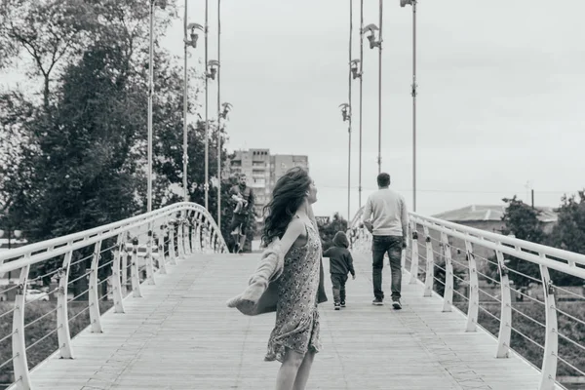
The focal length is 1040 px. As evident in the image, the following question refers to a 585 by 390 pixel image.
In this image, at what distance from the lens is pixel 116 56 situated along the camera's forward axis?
3691 cm

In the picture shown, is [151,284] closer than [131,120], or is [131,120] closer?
[151,284]

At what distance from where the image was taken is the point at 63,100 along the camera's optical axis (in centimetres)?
3684

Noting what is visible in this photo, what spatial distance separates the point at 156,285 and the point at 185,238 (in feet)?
20.5

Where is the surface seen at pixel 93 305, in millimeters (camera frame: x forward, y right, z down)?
(10016, -1925, 1069)

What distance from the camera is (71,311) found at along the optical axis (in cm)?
3853

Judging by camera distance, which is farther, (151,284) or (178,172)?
(178,172)

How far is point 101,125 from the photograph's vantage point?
36875 mm

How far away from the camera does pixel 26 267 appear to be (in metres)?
7.11

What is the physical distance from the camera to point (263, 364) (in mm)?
8508

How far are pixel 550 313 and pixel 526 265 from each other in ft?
190

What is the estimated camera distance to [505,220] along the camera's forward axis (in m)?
70.9

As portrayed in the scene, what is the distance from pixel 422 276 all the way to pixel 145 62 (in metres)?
20.3

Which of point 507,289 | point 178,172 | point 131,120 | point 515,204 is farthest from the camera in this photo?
point 515,204

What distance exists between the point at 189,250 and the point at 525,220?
164ft

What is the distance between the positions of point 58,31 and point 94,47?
59.2 inches

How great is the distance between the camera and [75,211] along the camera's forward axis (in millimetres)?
37281

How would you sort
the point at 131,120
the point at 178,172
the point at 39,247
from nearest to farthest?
the point at 39,247 → the point at 131,120 → the point at 178,172

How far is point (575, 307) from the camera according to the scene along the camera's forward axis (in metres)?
57.5

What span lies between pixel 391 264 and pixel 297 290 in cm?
640

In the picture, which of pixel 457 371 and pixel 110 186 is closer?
pixel 457 371

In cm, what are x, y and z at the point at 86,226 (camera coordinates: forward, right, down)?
(3681, -732, 112)

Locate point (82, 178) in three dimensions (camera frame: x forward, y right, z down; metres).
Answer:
(36.34, -7.36, -0.56)
